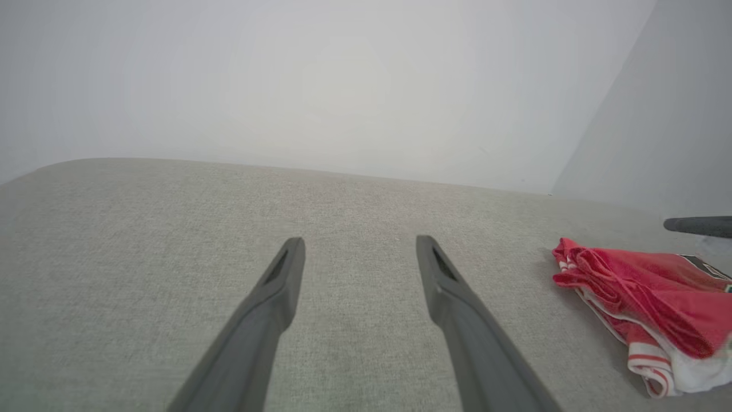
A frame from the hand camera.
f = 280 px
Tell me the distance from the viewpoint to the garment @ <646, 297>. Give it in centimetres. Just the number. 20.7
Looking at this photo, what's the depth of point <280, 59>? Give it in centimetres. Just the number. 47.7
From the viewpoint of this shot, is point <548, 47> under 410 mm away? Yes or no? no
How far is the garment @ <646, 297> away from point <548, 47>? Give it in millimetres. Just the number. 516
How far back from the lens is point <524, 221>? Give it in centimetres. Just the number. 36.8
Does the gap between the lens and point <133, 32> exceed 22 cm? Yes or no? yes
